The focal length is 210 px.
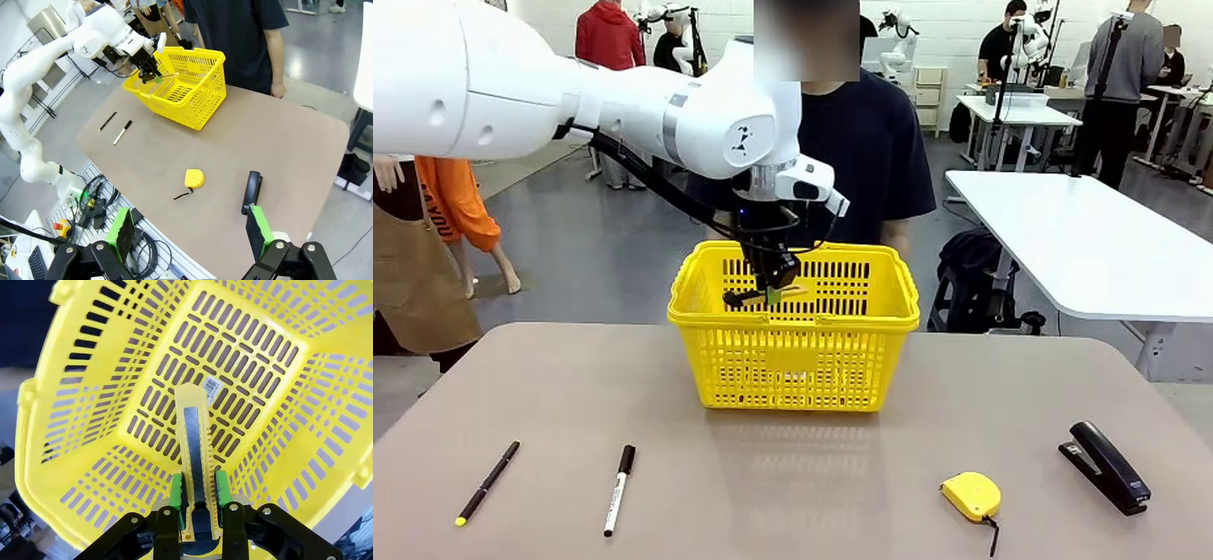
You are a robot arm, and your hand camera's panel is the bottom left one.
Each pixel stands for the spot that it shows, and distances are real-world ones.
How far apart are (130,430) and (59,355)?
8.15 inches

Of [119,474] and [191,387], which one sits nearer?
[191,387]

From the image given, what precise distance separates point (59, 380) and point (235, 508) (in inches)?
6.51

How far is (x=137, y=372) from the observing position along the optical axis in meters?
0.282

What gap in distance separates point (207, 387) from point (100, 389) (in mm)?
145

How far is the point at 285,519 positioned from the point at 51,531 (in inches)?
85.96

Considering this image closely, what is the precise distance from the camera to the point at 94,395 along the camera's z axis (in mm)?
219

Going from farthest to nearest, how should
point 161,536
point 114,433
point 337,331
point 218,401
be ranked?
point 114,433
point 218,401
point 337,331
point 161,536

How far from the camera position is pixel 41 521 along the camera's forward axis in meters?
1.872

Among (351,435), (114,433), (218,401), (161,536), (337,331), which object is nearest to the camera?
(161,536)

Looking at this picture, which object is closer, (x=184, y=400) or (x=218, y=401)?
(x=184, y=400)

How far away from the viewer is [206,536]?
0.142 meters

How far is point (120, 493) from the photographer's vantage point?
0.255 metres

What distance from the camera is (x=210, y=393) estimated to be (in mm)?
295

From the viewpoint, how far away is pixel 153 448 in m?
0.337

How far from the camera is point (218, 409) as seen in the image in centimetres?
30.1

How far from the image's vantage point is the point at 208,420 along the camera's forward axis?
5.46 inches

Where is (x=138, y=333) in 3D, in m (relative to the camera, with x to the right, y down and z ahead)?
(-0.054, -0.101, 0.224)

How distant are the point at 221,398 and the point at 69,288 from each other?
237 mm

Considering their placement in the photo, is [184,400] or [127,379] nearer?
[184,400]

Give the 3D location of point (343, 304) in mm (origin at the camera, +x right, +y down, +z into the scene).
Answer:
(142, -106, 129)

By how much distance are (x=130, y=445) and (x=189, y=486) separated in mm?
216

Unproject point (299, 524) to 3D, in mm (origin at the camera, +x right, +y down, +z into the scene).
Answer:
(54, 48, 82)
